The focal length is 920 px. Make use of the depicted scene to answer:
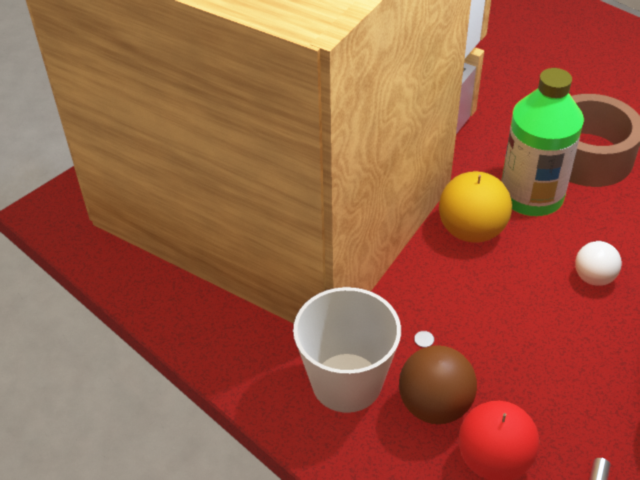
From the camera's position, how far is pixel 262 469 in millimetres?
1782

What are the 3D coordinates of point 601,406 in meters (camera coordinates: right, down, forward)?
(0.248, 0.146, 0.811)

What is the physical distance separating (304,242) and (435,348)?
143 mm

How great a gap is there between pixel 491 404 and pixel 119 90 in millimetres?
408

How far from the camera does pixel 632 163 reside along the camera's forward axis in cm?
99.9

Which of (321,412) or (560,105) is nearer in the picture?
(321,412)

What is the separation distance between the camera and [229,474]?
177.6 centimetres

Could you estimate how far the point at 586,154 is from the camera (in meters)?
0.969

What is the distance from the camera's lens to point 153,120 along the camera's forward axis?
788 millimetres

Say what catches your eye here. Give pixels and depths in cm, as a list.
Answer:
- coin (424, 339): 86.2 cm
- bottle (542, 145): 90.0 cm

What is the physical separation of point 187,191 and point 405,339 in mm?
244

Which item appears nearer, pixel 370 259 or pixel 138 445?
pixel 370 259

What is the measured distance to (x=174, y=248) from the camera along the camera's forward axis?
0.913m

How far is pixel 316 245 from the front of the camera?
2.547 feet

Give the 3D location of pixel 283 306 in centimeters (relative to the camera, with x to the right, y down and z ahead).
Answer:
(-3.4, 6.3, 87.0)

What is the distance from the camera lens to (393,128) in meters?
0.787

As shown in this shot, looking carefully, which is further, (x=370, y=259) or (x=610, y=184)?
(x=610, y=184)

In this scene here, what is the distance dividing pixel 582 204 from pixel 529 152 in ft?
0.363
